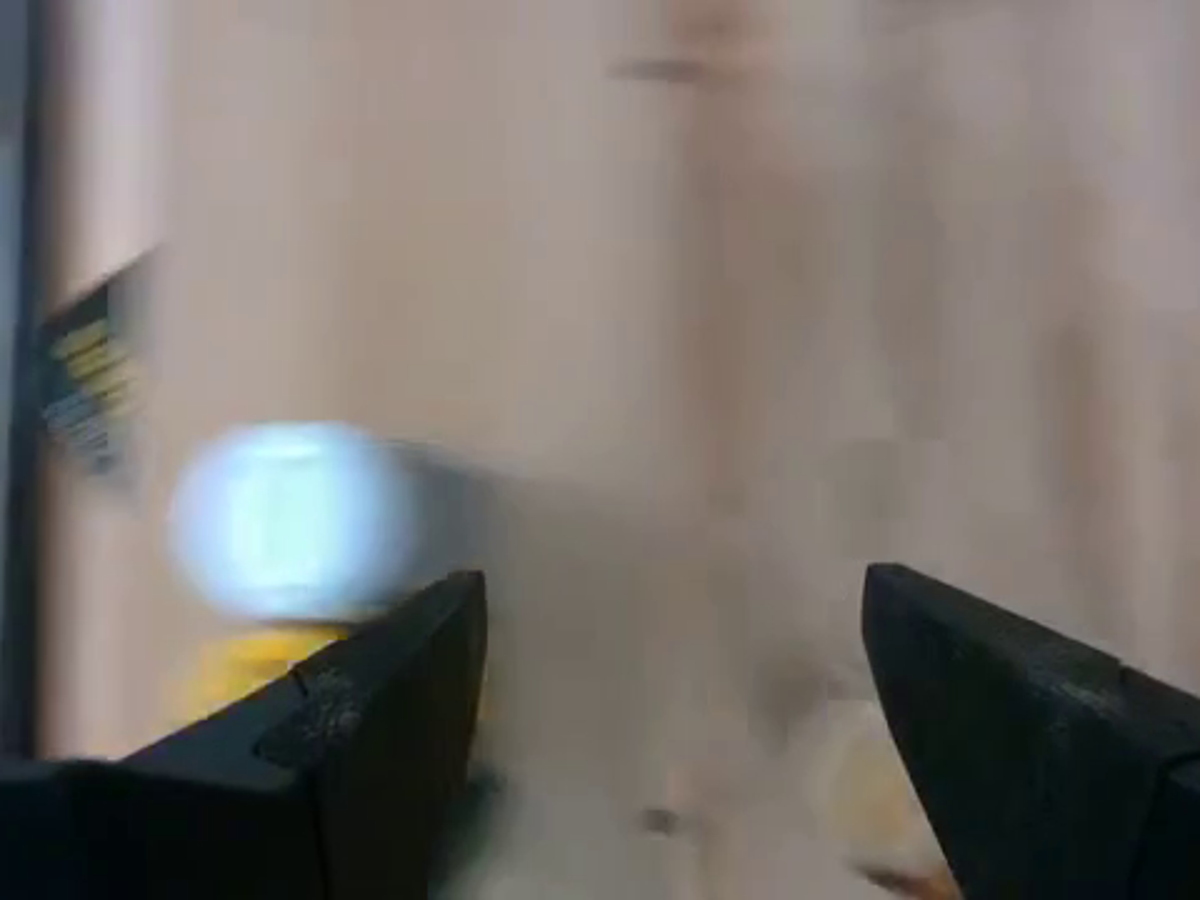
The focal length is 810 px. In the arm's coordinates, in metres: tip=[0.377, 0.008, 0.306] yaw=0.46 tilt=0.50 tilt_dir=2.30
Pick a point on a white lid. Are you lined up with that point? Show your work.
White lid: pixel (288, 521)
Where the gripper would land: (706, 573)
Offset right in the image ≈ -0.140 m
Offset up in the image ≈ 0.020 m
Image right, in the arm's axes = (cos(yaw), sin(yaw)) = (cos(0.46), sin(0.46)) = (0.896, 0.444)
Image up, in the arm's axes = (-sin(yaw), cos(yaw)) = (-0.444, 0.896)
Move = offset right · image right + offset up · image up = -0.140 · (0.896, 0.444) + 0.020 · (-0.444, 0.896) = (-0.134, -0.044) m
Goal = tip + move = (0.377, 0.008) + (-0.134, -0.044) = (0.243, -0.036) m
Distance to move = √((-0.134)² + (-0.044)²) = 0.141 m
Lined up (within 0.02 m)? 0.141 ≥ 0.02, so no
